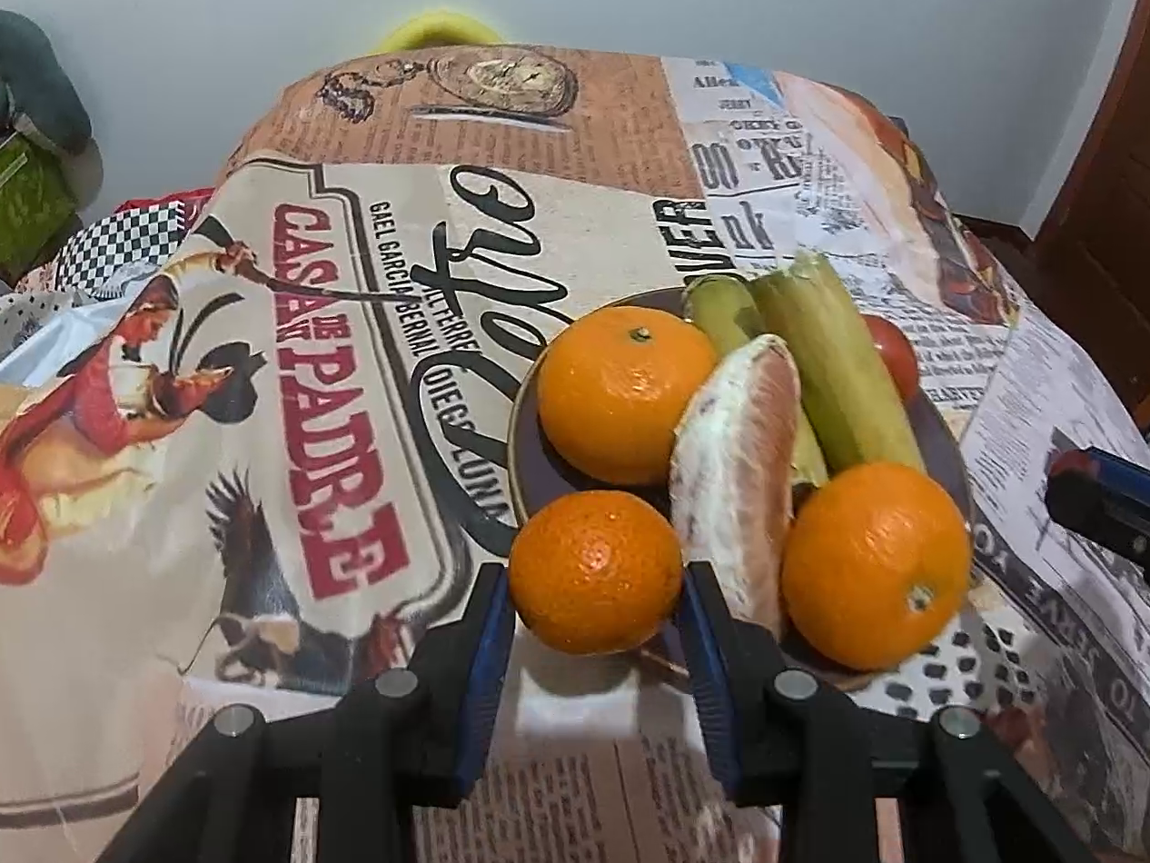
From this vantage point, how far off is the table at [143, 578]? Use a full sentence. Answer: The depth of the table at [143, 578] is 15.1 cm.
Before I do anything, I need to know how wide the small mandarin at [595, 570] is. Use a full sentence. Answer: The estimated width of the small mandarin at [595, 570] is 3.6 cm.
Length of the straight line joining the table at [143, 578] and the small mandarin at [595, 570]? Use a full sentence. Answer: The distance separating the table at [143, 578] and the small mandarin at [595, 570] is roughly 17.8 cm.
Estimate depth: the dark plate at [539, 474]. Use a full sentence. Answer: From the viewpoint of this photo, the dark plate at [539, 474] is 19.7 cm away.
